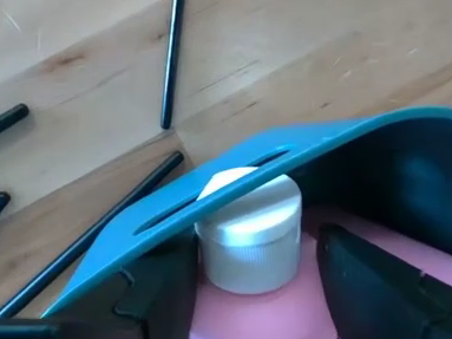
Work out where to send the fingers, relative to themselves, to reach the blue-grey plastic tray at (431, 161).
5.7 centimetres to the right, 1.8 centimetres up and 1.9 centimetres forward
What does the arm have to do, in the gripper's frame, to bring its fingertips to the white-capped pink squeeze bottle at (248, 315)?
0.3 centimetres to the left, 1.0 centimetres down and 1.9 centimetres back
